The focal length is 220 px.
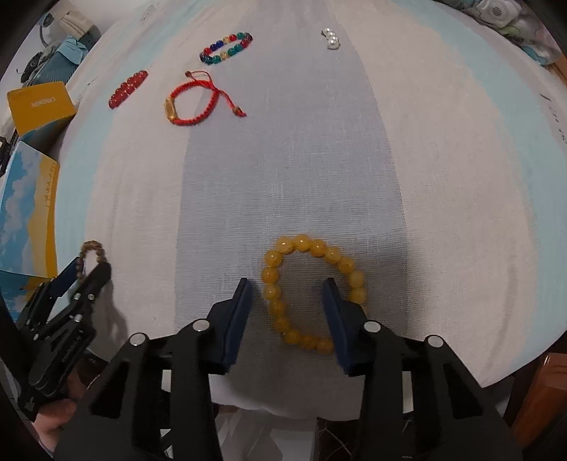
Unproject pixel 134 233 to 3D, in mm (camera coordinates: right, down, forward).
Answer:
(-126, 2, 145)

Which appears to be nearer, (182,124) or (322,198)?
(322,198)

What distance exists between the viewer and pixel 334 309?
3.57 inches

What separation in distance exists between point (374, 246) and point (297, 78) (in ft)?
0.482

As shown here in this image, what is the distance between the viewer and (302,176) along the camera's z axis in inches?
5.24

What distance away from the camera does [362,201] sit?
0.411 feet

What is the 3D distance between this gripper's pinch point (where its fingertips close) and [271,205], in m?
0.053

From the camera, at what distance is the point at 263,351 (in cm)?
11.6

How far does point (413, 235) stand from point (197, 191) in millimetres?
145

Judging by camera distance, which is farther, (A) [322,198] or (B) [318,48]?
(B) [318,48]

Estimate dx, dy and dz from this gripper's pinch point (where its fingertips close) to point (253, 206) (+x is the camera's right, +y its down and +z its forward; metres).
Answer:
(-0.024, -0.052, 0.005)

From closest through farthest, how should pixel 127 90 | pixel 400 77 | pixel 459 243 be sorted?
1. pixel 459 243
2. pixel 400 77
3. pixel 127 90

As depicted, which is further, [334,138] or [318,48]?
[318,48]

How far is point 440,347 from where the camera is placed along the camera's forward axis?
0.201ft

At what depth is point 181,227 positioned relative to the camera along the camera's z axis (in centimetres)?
13.8

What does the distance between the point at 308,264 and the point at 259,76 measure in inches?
6.54

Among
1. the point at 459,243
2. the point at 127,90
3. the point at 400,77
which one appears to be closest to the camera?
the point at 459,243

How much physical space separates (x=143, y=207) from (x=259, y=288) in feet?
0.381

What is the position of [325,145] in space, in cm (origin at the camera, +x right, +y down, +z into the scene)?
(2.4, -5.7, 13.5)

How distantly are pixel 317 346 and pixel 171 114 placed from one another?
21.9 cm

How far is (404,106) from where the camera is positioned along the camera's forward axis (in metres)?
0.133

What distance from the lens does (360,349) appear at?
6.8 cm

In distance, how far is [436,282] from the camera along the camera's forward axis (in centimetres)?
10.9

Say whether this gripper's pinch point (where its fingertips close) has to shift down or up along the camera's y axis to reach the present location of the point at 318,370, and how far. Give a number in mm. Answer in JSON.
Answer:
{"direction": "down", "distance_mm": 46}

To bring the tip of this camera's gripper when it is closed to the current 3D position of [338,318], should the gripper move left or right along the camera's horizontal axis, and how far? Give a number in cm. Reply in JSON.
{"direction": "right", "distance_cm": 1.9}

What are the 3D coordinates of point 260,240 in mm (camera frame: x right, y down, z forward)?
(-17, 6, 129)

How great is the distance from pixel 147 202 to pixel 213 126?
0.265 ft
